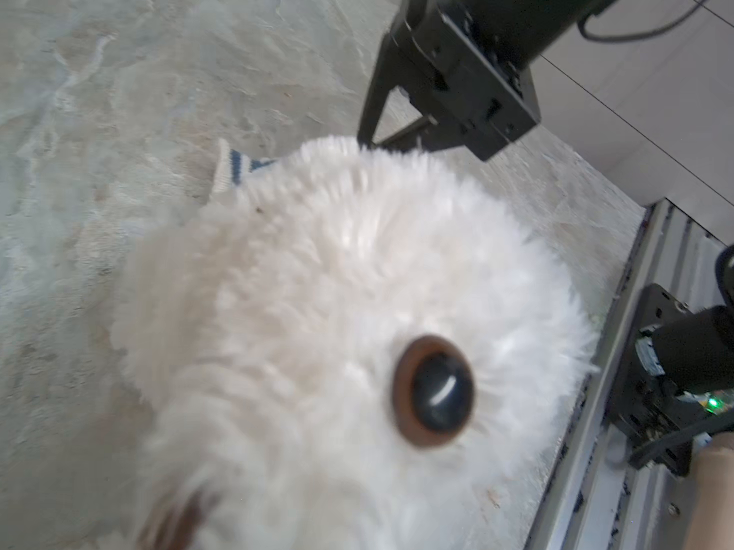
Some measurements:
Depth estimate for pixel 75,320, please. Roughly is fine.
Approximately 19 centimeters
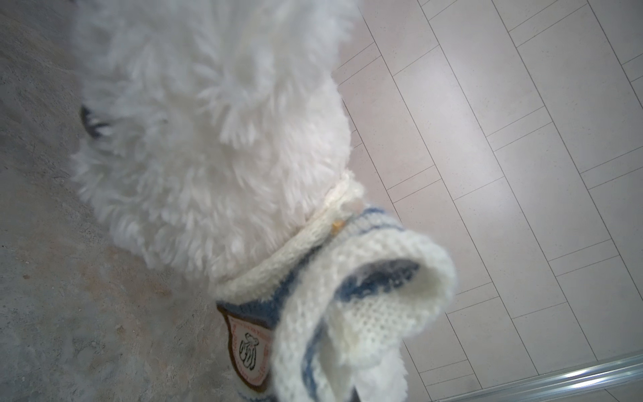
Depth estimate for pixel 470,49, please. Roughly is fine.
Approximately 54 centimeters
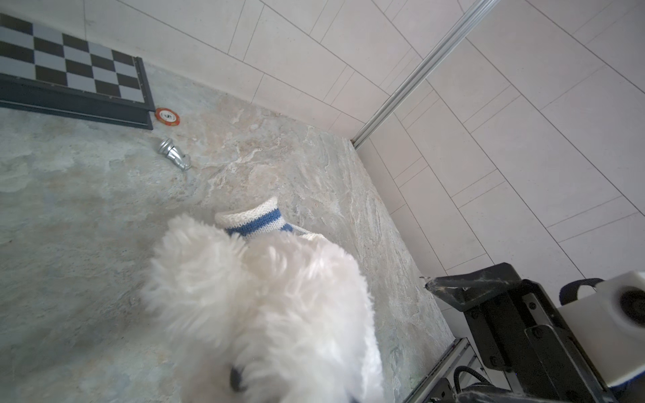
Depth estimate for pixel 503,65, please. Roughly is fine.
Approximately 61 centimeters
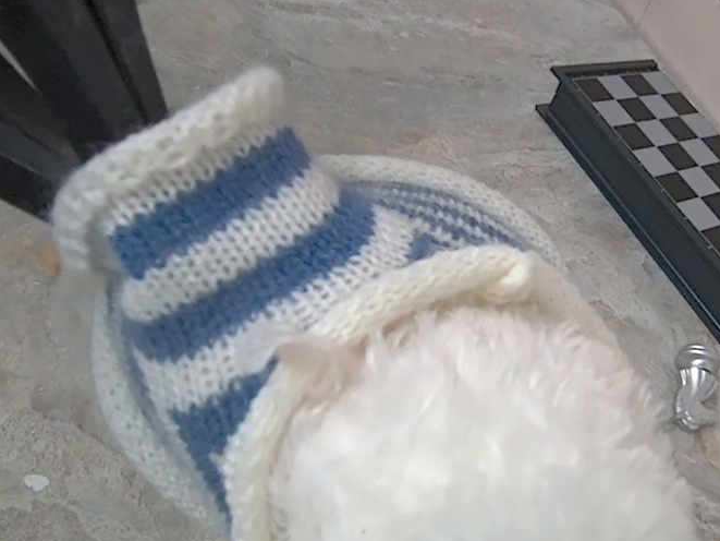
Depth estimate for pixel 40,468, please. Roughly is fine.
Approximately 36 centimeters
